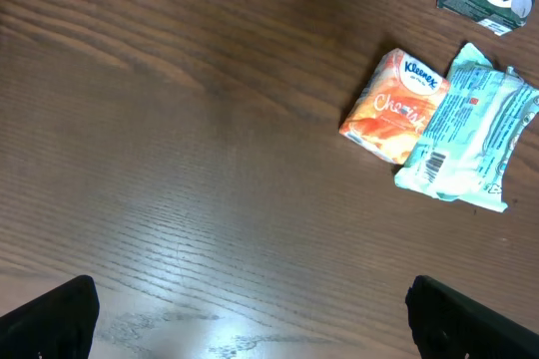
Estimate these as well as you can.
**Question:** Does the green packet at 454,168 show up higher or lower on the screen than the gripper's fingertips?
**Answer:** The green packet at 454,168 is higher in the photo.

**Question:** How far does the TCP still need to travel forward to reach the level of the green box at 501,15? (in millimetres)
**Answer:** About 209 mm along the axis.

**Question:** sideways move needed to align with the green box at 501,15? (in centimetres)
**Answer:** About 19.5 cm right, I think.

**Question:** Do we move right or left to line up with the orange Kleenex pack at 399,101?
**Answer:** I'm going with right.

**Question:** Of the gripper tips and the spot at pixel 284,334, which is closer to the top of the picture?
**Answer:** The gripper tips are closer to the top edge than the spot at pixel 284,334.

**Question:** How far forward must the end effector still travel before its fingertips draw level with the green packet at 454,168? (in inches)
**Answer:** Roughly 6.2 in ahead of the tips.

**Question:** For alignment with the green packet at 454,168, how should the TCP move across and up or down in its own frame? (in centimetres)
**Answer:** The sideways and vertical offset from the gripper's axis to the green packet at 454,168 is 15.9 cm right and 2.8 cm down.

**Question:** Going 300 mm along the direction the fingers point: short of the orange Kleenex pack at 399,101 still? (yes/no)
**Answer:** No

